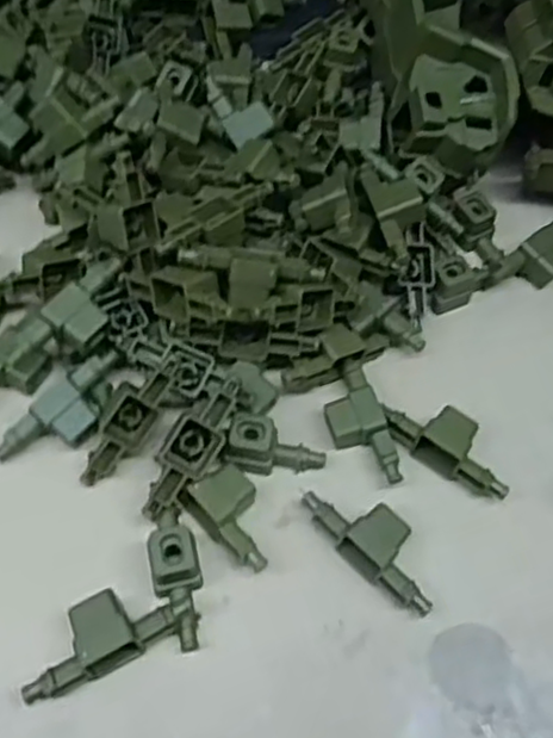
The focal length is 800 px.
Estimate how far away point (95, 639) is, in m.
0.31
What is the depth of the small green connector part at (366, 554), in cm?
34.5
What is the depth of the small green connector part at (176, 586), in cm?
32.9
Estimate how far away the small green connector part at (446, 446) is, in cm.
37.2
